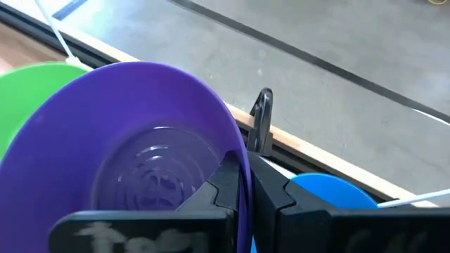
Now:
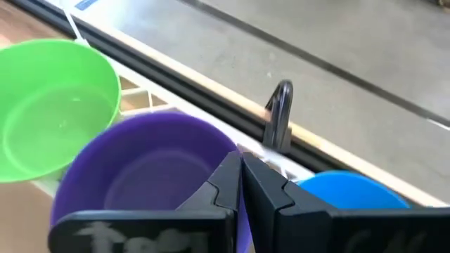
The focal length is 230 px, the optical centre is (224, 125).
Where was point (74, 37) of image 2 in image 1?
[65, 54]
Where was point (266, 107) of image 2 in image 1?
[250, 113]
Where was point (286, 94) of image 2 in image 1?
[267, 101]
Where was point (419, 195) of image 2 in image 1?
[390, 189]
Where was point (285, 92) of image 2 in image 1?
[266, 99]
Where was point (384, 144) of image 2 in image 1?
[373, 136]
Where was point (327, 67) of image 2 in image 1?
[316, 62]
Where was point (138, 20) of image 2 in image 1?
[126, 21]
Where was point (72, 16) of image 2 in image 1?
[59, 31]
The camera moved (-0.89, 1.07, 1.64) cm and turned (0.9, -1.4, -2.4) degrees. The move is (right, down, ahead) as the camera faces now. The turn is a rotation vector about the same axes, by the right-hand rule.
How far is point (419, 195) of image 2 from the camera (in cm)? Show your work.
In image 1: (390, 189)
Lens distortion: small
With the camera's turn undone = (390, 189) rotated by (-0.9, 1.4, 2.4) degrees = (397, 201)
Disparity in x = 397 - 419 = -22 px
Pixels from centre = 397 - 224 = 173 px
Depth = (focal length * move right - pixels from centre * move ahead) / disparity = (230 * (-0.89) - 173 * 1.64) / (-22) = (-204.7 - 283.72) / (-22) = -488.42 / (-22) = 22.2 cm
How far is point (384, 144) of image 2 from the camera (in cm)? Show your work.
In image 1: (373, 136)
Lens distortion: small
With the camera's turn undone = (373, 136) rotated by (-0.9, 1.4, 2.4) degrees = (381, 146)
Disparity in x = 381 - 384 = -3 px, too small to triangulate
Depth ~ 123.4 cm
